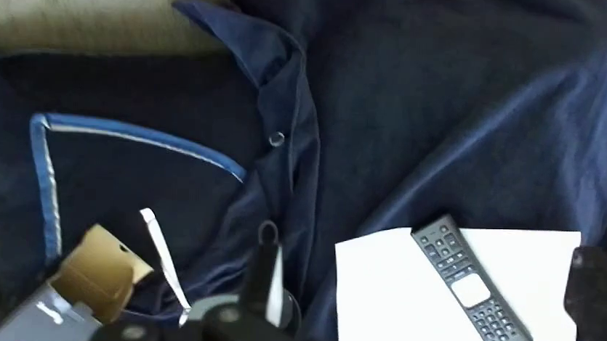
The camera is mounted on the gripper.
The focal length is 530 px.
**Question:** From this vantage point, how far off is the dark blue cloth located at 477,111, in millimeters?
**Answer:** 592 millimeters

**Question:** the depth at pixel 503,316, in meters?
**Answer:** 0.596 meters

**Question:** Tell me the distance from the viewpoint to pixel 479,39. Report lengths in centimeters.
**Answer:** 61.6 centimeters

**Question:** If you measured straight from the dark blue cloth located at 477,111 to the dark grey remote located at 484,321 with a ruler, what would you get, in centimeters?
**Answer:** 24.2 centimeters

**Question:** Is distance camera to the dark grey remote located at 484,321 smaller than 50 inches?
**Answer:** yep

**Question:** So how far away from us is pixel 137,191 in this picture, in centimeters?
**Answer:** 65.0 centimeters

